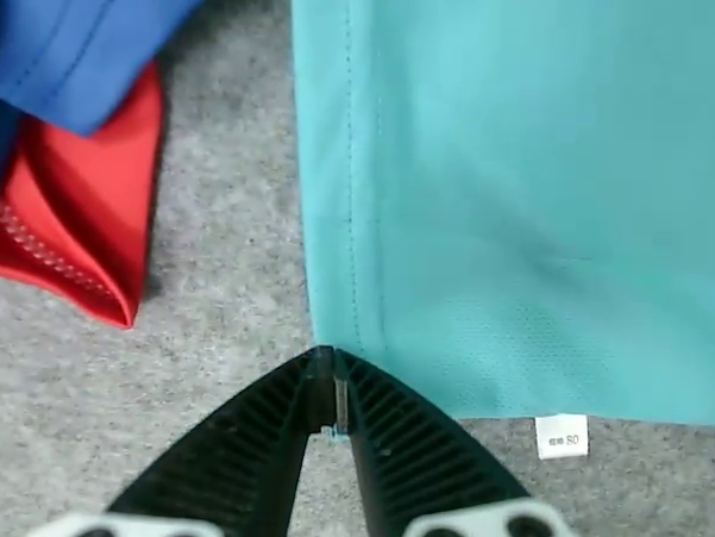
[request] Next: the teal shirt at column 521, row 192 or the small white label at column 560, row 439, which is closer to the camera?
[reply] The teal shirt.
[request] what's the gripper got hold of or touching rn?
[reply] The corner of the turquoise fabric
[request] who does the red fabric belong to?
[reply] I can't tell who owns it from the photo.
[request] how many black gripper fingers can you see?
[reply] There are two black gripper fingers.
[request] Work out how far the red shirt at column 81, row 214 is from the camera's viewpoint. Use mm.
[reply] Approximately 135 mm.
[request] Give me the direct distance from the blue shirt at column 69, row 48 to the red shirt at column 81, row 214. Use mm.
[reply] Approximately 44 mm.
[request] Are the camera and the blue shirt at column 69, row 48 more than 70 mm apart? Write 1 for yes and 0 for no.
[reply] 1
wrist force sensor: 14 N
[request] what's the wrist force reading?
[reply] 14 N
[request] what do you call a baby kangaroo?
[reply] A joey
